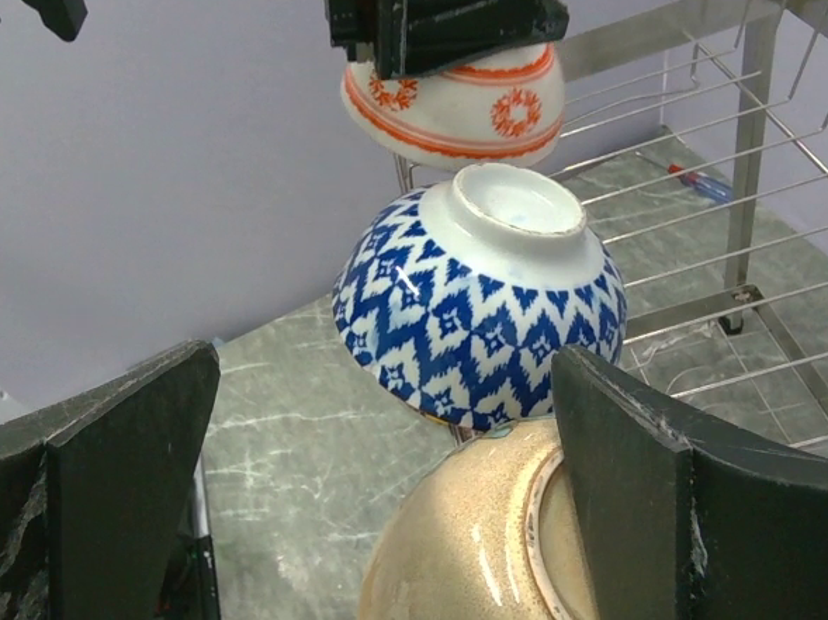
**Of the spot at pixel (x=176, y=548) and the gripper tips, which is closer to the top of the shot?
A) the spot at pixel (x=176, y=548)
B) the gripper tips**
B

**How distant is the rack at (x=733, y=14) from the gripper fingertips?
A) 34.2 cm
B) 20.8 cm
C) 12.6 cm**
A

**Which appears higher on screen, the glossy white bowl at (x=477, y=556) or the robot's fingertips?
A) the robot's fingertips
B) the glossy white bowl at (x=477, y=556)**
A

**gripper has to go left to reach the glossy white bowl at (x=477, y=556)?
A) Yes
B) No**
B

